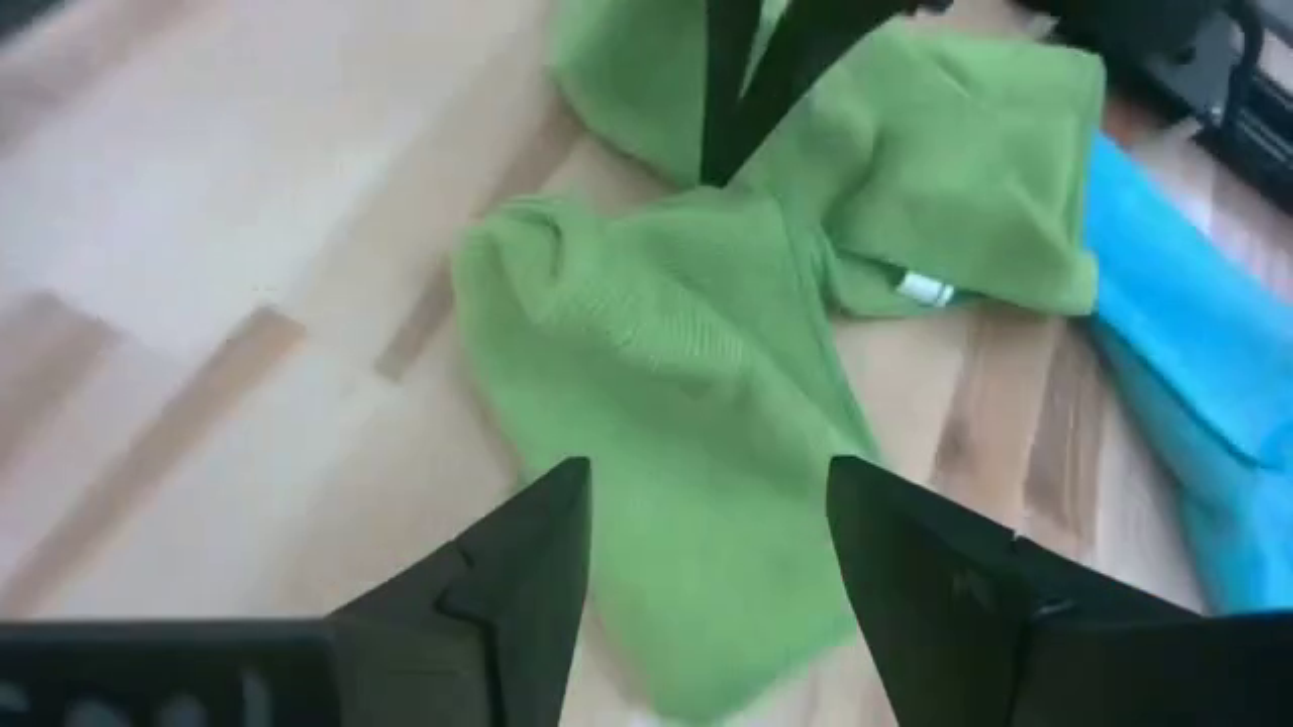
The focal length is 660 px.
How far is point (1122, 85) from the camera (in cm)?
37.5
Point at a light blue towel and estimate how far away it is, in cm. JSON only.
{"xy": [1192, 326], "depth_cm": 30.4}
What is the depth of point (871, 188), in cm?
26.2
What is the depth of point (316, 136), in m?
0.21
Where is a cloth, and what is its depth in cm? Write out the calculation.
Location: (643, 316)
Opposite edges: (606, 221), (820, 649)
Span in the image = √((820 - 606)² + (649 - 221)²) = 479 px
Actual span ≈ 14.6 cm
Depth = focal length × actual span / span in the image = 660 × 14.6 / 479 = 20.1 cm
